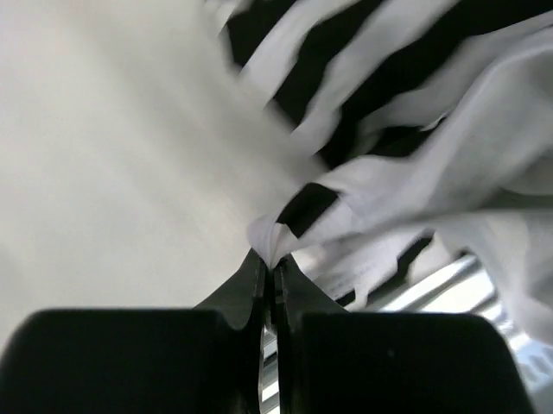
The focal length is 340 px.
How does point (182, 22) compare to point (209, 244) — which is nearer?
point (182, 22)

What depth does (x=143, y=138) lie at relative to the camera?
0.204 m

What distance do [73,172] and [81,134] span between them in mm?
24

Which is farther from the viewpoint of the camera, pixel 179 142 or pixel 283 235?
pixel 179 142

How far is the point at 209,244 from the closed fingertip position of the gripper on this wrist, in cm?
8.3

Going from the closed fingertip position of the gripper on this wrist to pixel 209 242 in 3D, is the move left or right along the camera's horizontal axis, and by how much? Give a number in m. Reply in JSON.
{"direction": "left", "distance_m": 0.043}

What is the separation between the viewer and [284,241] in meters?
0.124

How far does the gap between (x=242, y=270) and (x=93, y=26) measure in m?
0.173

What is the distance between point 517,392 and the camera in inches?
1.19

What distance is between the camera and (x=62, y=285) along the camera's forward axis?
228 millimetres

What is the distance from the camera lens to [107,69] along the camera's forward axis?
0.637 ft

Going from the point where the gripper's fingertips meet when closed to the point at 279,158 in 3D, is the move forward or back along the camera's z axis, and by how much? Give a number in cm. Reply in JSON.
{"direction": "forward", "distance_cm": 5.7}

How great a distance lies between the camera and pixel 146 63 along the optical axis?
0.193 meters

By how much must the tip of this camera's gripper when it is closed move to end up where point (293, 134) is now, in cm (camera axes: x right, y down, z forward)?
(1.1, -6.4, 5.0)

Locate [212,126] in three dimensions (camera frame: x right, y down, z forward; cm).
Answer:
(-3.9, -5.0, 20.2)

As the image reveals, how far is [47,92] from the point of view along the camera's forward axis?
19.8cm

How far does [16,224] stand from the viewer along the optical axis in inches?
8.57

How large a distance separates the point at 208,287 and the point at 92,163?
0.355 feet

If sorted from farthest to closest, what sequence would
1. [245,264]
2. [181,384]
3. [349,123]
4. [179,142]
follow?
[179,142] > [349,123] > [245,264] > [181,384]

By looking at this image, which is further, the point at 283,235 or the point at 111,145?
the point at 111,145

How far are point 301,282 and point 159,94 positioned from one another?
154 millimetres

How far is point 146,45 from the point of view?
19.1 centimetres

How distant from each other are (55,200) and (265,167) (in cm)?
13.6

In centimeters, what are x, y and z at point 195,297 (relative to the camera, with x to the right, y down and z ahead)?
(-5.6, 6.0, 23.0)

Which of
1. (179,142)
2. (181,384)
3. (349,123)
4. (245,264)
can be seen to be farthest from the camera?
(179,142)

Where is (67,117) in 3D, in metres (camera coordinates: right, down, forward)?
(-0.127, -0.056, 0.201)

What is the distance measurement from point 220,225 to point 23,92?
141 millimetres
